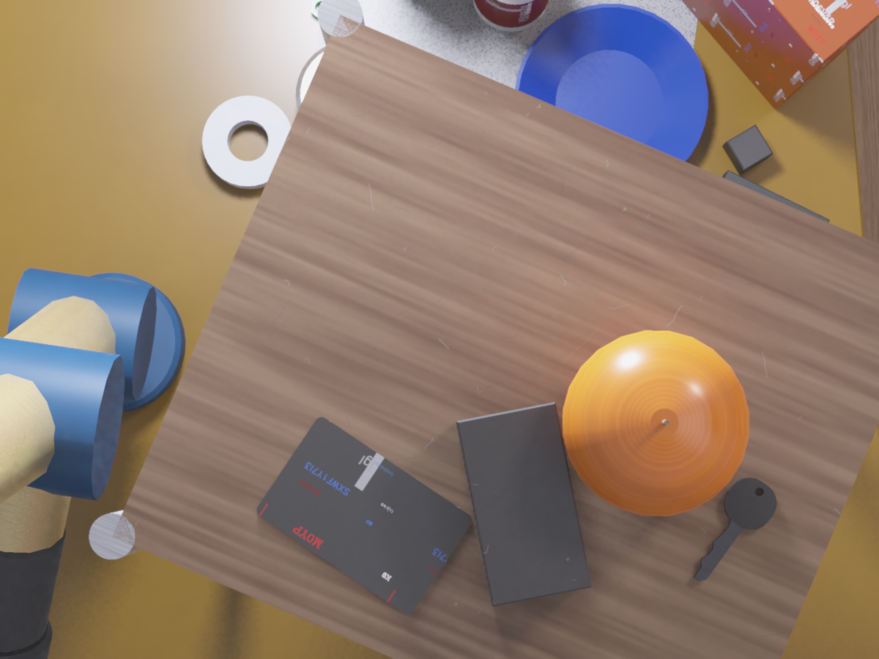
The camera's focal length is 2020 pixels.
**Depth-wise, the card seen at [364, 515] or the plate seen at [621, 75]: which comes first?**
card

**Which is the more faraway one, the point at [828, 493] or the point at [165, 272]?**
point at [165, 272]

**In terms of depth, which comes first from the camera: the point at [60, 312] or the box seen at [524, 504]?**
box seen at [524, 504]

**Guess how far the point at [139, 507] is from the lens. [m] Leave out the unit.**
0.931

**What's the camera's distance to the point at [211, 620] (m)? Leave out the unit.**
1.555

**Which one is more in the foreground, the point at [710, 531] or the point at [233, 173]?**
point at [710, 531]

